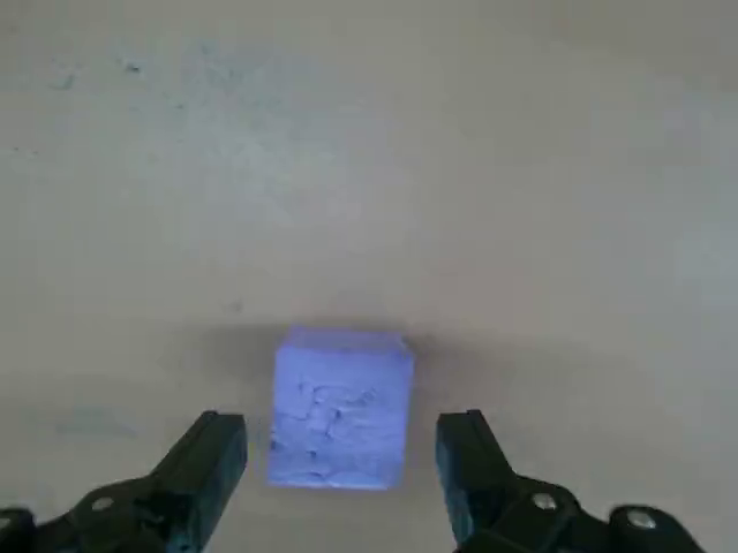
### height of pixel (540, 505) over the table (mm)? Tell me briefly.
It's 156 mm up.

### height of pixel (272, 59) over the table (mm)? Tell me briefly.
Its height is 0 mm.

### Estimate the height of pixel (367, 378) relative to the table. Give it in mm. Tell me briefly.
Its height is 66 mm.

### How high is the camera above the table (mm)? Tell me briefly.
The camera is at 243 mm.

